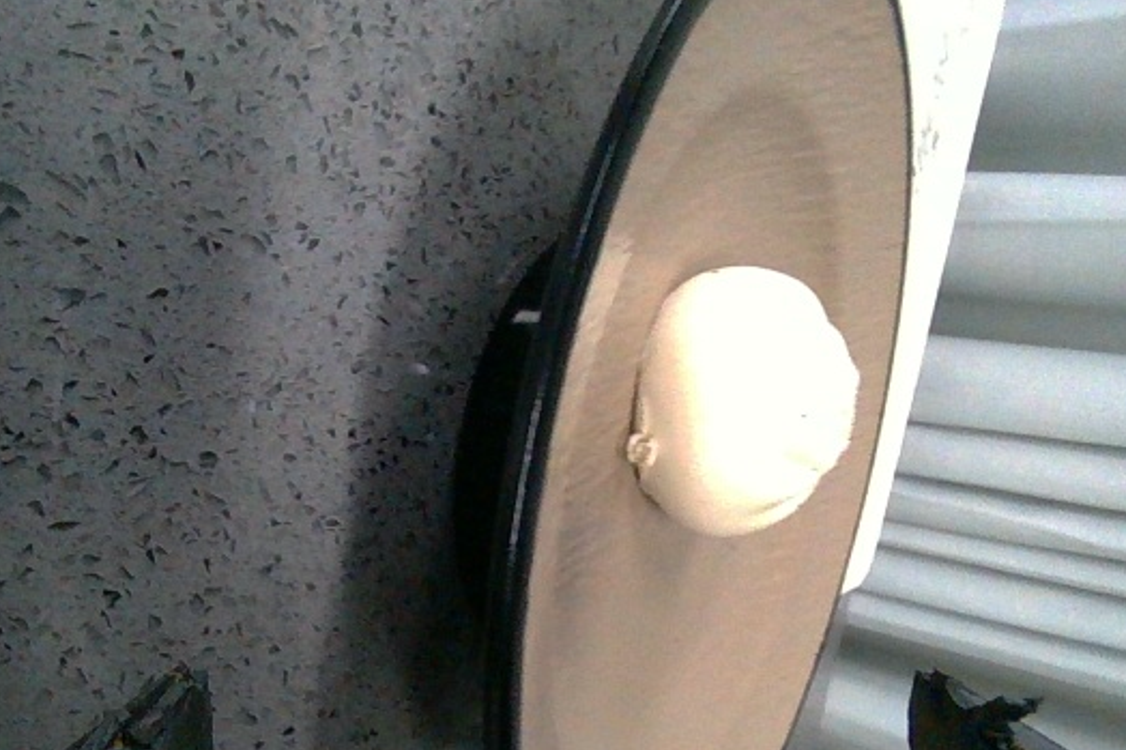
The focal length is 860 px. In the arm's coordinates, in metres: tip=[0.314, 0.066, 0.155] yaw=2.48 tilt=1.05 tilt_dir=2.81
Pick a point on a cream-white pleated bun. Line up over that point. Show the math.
Cream-white pleated bun: at (746, 392)
Spot straight below the gripper: (480, 679)
Offset right in the image ≈ 0.085 m
Offset up in the image ≈ 0.028 m
Image right, in the arm's axes = (cos(yaw), sin(yaw)) = (cos(2.48), sin(2.48)) = (-0.789, 0.614)
Image up, in the arm's axes = (-sin(yaw), cos(yaw)) = (-0.614, -0.789)
Move = offset right * image right + offset up * image up = 0.085 * (-0.789, 0.614) + 0.028 * (-0.614, -0.789) = (-0.084, 0.030) m
Goal = tip + move = (0.314, 0.066) + (-0.084, 0.030) = (0.230, 0.096) m
Length of the move = sqrt((-0.084)^2 + 0.030^2) = 0.089 m
Lined up before the move (within 0.02 m)? 0.089 >= 0.02, so no
